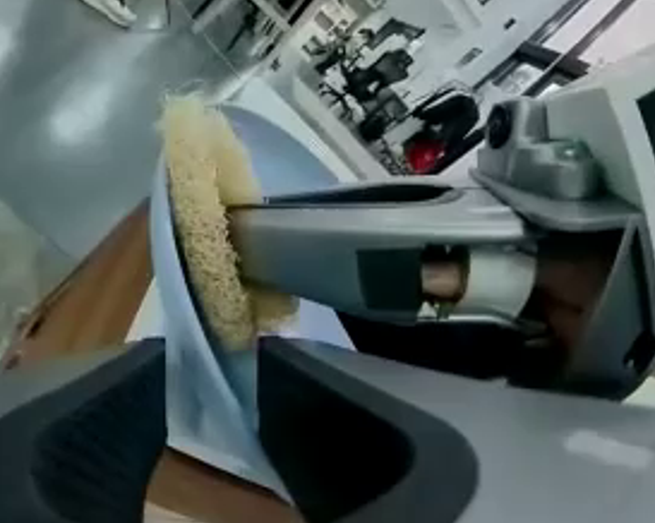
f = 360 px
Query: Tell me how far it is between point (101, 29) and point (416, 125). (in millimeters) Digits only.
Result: 4309
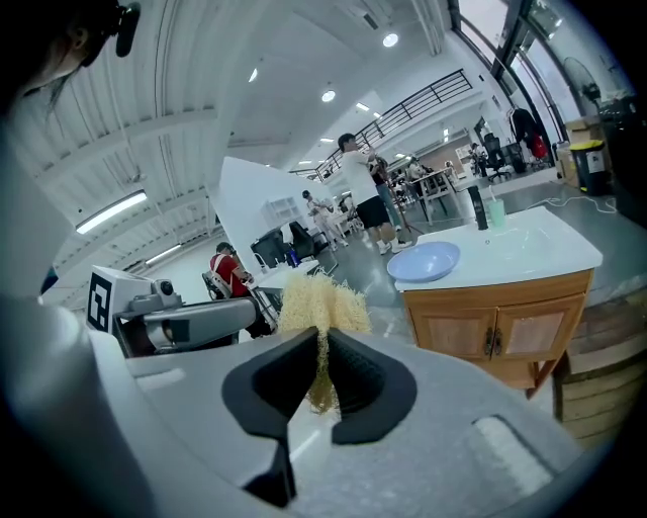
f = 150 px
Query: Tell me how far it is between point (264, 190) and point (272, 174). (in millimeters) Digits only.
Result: 712
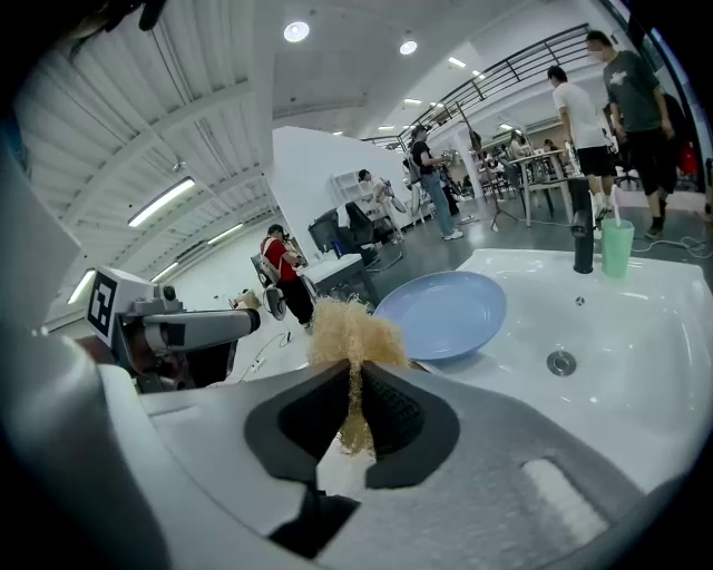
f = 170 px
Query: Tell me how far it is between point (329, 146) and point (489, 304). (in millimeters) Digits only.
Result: 4236
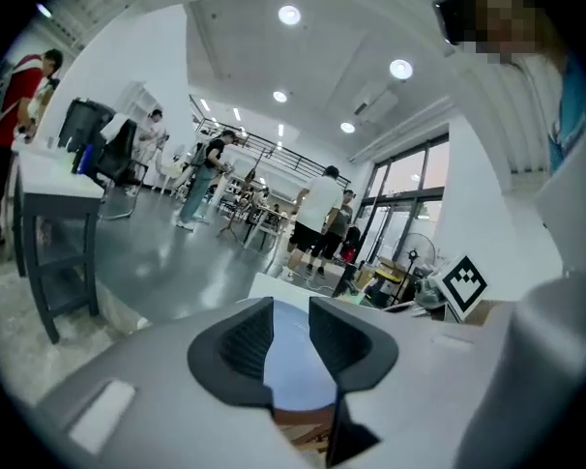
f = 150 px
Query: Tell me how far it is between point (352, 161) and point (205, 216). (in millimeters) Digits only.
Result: 5963
